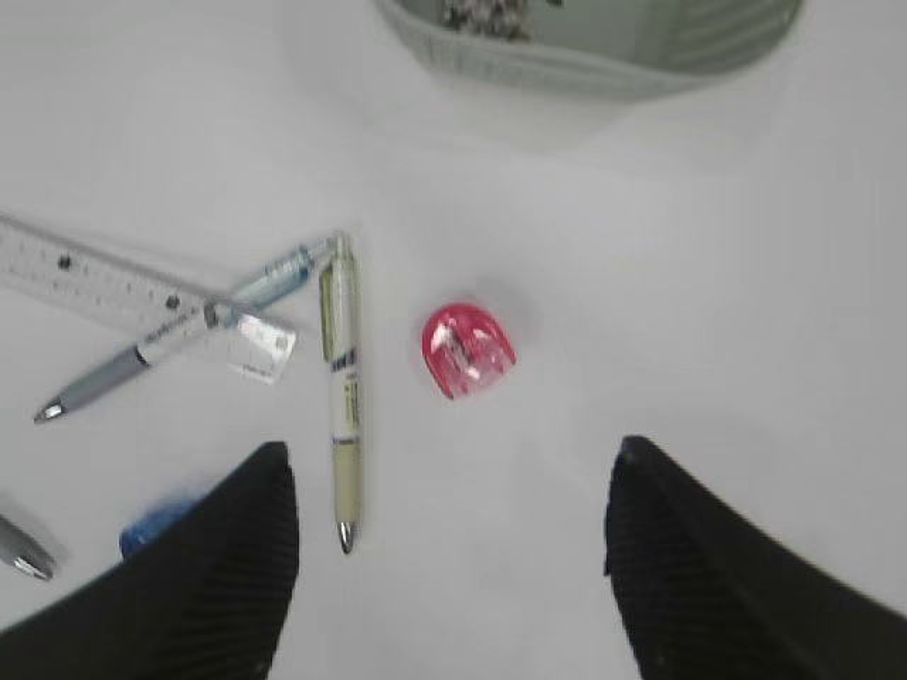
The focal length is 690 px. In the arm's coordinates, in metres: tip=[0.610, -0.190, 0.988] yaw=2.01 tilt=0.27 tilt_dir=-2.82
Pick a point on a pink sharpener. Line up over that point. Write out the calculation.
Pink sharpener: pixel (468, 350)
Spot straight below the gripper: (427, 301)
Error right in the image ≈ 0.018 m
Error up in the image ≈ -0.020 m
Image right, in the arm's axes = (cos(yaw), sin(yaw)) = (cos(2.01), sin(2.01)) = (-0.425, 0.905)
Image up, in the arm's axes = (-sin(yaw), cos(yaw)) = (-0.905, -0.425)
Move = error right · image right + error up · image up = 0.018 · (-0.425, 0.905) + (-0.020) · (-0.905, -0.425) = (0.010, 0.025) m
Goal = tip + move = (0.610, -0.190) + (0.010, 0.025) = (0.620, -0.165) m
Length of the move = √(0.010² + 0.025²) = 0.027 m
Lined up to begin with (within 0.02 m)? 0.027 ≥ 0.02, so no
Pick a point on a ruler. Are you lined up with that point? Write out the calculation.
Ruler: pixel (135, 298)
Spot straight below the gripper: (427, 301)
Error right in the image ≈ -0.127 m
Error up in the image ≈ 0.002 m
Image right, in the arm's axes = (cos(yaw), sin(yaw)) = (cos(2.01), sin(2.01)) = (-0.425, 0.905)
Image up, in the arm's axes = (-sin(yaw), cos(yaw)) = (-0.905, -0.425)
Move = error right · image right + error up · image up = -0.127 · (-0.425, 0.905) + 0.002 · (-0.905, -0.425) = (0.052, -0.116) m
Goal = tip + move = (0.610, -0.190) + (0.052, -0.116) = (0.662, -0.306) m
Length of the move = √(0.052² + (-0.116)²) = 0.127 m
Lined up (within 0.02 m)? 0.127 ≥ 0.02, so no
